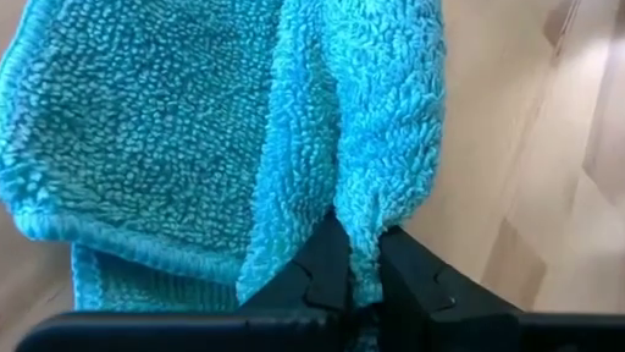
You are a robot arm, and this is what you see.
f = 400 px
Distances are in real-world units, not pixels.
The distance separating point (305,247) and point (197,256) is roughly 33 mm.
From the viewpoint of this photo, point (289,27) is 118 mm away.
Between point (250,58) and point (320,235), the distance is 60 mm.
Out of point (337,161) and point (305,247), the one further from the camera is point (337,161).
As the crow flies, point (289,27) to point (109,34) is 49 mm.
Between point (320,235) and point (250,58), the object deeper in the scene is point (250,58).
